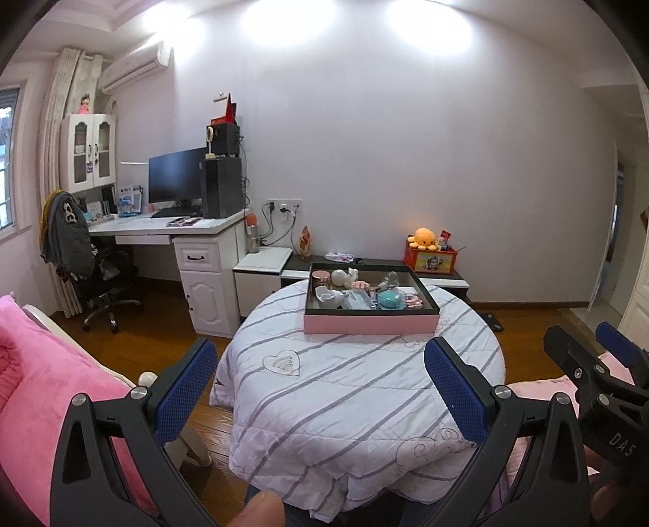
How far into the scene is the spot at pixel (x=452, y=110), counting from the camera?
Answer:
1.30 m from the camera.
Say the depth of the spot at pixel (x=459, y=85).
Answer:
That's 1.22 m.
Find which of the spot at pixel (x=364, y=91) and the spot at pixel (x=277, y=240) lies farther from the camera.
Answer:
My answer is the spot at pixel (x=277, y=240).
Is the camera closer to the spot at pixel (x=251, y=301) than to the spot at pixel (x=433, y=290)?
Answer:
no
What depth does the camera see the spot at pixel (x=315, y=125) at?
Answer:
It's about 1.45 m away.
